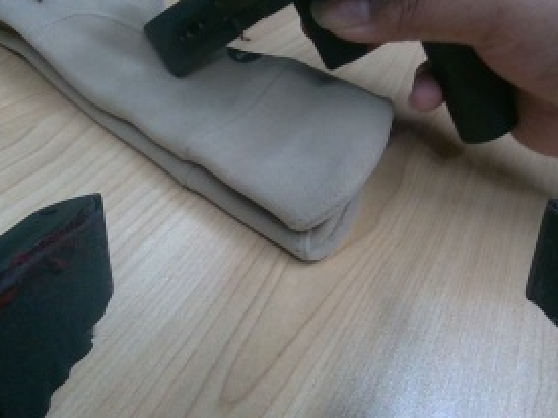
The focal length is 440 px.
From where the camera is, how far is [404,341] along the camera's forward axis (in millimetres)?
143

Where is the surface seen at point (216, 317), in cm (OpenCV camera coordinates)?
(-2.0, 3.4, 13.8)

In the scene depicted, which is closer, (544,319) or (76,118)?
(544,319)

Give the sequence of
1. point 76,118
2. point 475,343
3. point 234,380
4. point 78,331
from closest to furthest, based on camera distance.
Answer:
point 78,331, point 234,380, point 475,343, point 76,118

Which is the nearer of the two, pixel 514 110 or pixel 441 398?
pixel 441 398

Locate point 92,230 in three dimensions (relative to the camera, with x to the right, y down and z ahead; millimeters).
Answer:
(-33, 4, 78)

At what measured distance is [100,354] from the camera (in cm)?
12.5

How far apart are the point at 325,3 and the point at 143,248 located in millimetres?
103

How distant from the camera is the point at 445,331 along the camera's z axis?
148 millimetres

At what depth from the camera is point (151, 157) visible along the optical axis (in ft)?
0.587

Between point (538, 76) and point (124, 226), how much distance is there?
0.152 m

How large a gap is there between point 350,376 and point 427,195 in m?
0.093

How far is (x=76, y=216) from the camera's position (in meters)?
0.075

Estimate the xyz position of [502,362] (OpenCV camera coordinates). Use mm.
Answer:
(72, 50, 143)

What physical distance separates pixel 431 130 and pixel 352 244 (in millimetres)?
96

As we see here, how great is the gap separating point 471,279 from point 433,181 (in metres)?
0.052

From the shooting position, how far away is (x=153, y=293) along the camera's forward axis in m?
0.141

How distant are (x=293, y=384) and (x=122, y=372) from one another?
0.158 ft

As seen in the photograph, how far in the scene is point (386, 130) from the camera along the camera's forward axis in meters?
0.178

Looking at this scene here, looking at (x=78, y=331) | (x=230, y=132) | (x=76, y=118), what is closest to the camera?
(x=78, y=331)

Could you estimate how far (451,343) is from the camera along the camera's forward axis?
145mm

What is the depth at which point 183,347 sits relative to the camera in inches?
5.13
